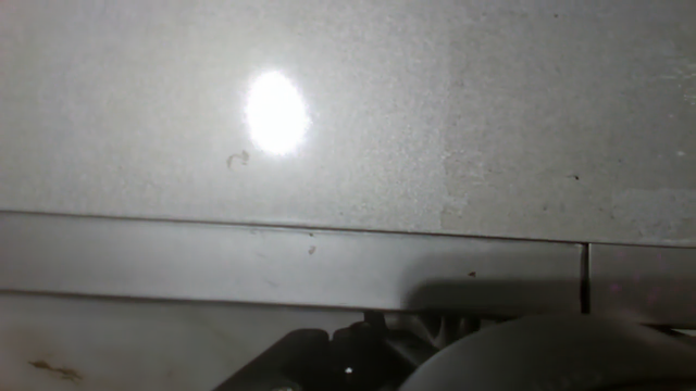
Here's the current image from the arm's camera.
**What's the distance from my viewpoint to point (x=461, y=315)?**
around 14.7 centimetres

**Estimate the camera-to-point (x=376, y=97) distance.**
around 14.8 centimetres

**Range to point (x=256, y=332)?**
around 40.7 centimetres

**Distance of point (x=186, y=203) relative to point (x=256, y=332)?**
around 28.5 centimetres

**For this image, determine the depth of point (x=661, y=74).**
around 15.0 centimetres

